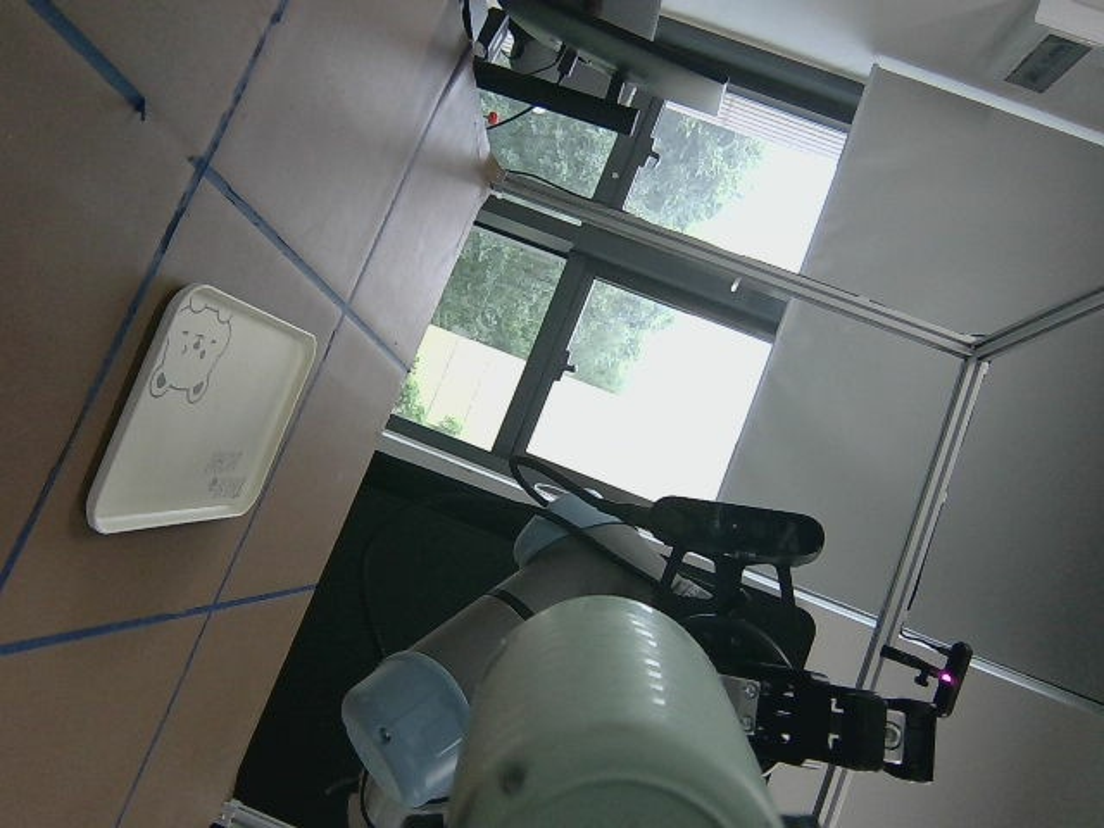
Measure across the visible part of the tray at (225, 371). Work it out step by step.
Real size ≈ 22.4 cm
Opposite edges: (161, 525), (251, 306)
Apparent size = √((251 - 161)² + (525 - 306)²) = 237 px
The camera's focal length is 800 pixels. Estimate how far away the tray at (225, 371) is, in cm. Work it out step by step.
Distance = focal length × real size / apparent size = 800 × 22.4 / 237 = 75.6 cm
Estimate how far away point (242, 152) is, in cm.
67.0
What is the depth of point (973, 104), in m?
2.679
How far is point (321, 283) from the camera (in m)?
0.922
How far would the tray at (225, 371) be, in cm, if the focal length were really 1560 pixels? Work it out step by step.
Distance = focal length × real size / apparent size = 1560 × 22.4 / 237 = 147.4 cm
